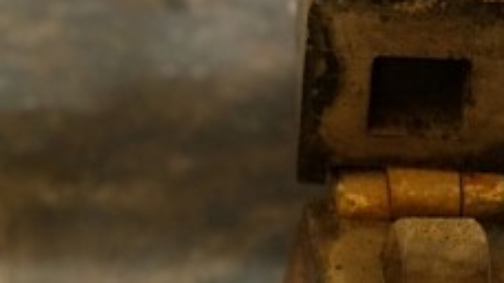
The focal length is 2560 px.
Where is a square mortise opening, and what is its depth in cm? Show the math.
Position in the image: (416, 93)
Endpoints: (370, 102), (467, 85)
Apparent span = √((467 − 370)² + (102 − 85)²) = 98 px
Real span ≈ 2.0 cm
Depth = focal length × real span ÷ apparent span = 2560 × 2.0 ÷ 98 = 52.2 cm
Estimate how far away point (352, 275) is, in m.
0.515
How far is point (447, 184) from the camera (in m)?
0.516
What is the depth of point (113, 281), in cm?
69.8
